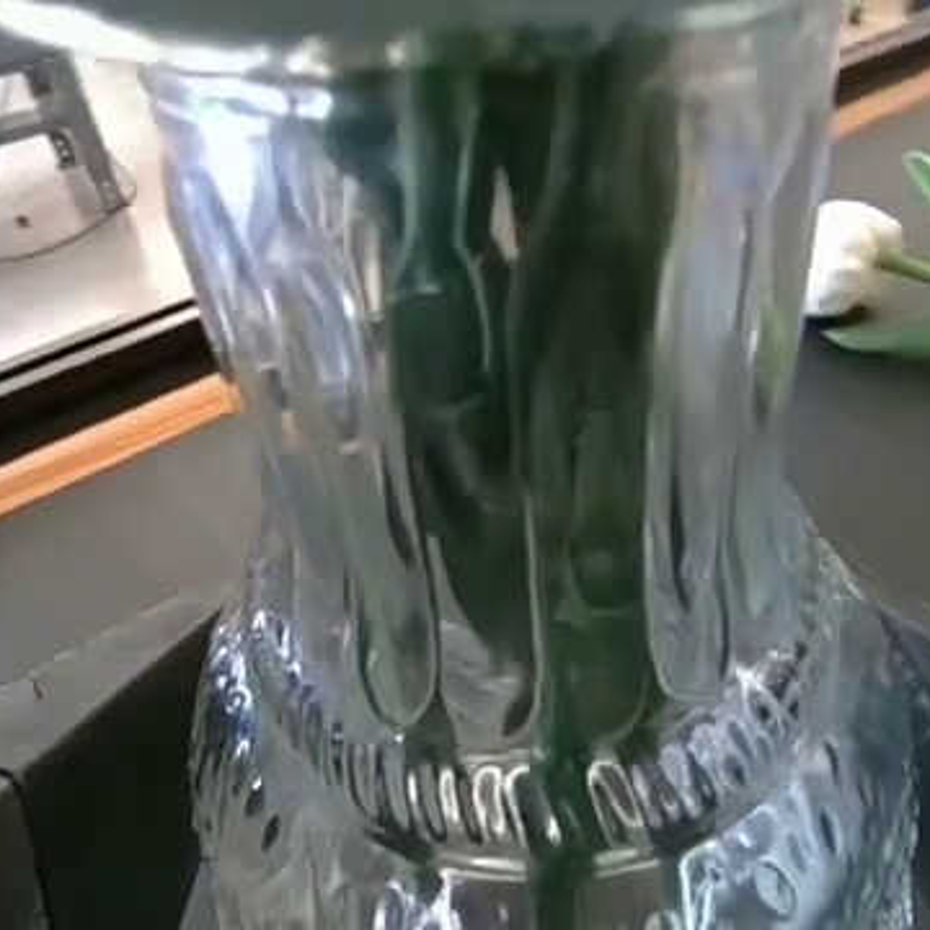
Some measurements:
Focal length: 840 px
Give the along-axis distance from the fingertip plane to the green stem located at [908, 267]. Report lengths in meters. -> 0.141
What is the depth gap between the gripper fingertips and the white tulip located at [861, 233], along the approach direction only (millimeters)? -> 145
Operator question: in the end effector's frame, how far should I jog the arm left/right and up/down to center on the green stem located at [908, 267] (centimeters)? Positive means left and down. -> -11.0, -3.0
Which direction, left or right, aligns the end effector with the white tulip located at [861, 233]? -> right
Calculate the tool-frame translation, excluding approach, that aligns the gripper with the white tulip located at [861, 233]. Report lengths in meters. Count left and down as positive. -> -0.098, -0.039
